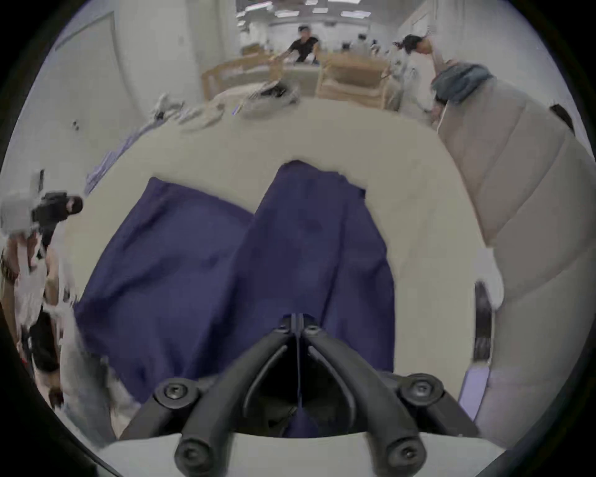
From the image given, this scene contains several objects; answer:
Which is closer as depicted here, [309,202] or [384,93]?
[309,202]

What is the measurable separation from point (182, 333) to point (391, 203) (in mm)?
425

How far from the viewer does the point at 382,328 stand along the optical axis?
0.198 meters

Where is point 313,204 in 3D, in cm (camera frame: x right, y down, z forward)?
(2.5, -5.6, 28.6)

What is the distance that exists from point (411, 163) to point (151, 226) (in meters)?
0.669

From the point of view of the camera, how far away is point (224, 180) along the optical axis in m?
0.359

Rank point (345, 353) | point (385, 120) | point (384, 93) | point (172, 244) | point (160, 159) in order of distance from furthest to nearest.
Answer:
1. point (384, 93)
2. point (385, 120)
3. point (160, 159)
4. point (172, 244)
5. point (345, 353)

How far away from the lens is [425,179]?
365 millimetres

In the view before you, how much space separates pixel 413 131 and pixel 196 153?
0.798 metres

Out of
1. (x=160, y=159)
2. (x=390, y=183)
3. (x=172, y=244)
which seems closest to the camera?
(x=172, y=244)

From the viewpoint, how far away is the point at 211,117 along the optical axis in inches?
24.04

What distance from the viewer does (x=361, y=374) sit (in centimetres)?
5.1

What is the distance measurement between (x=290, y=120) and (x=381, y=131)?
0.317 metres

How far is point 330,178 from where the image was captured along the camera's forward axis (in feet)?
1.071

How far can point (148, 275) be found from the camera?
0.794 ft

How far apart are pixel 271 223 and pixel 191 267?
154 mm

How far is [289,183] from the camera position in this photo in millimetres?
319

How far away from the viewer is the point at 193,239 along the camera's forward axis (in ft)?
0.922

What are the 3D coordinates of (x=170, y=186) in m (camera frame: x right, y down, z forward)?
(-0.318, -0.131, 0.354)

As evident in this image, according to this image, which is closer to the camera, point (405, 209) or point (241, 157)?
point (405, 209)

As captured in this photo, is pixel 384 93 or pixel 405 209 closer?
pixel 405 209

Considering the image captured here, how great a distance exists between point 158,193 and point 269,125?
398mm

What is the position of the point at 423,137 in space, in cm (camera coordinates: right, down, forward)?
(50.0, -40.3, 50.8)
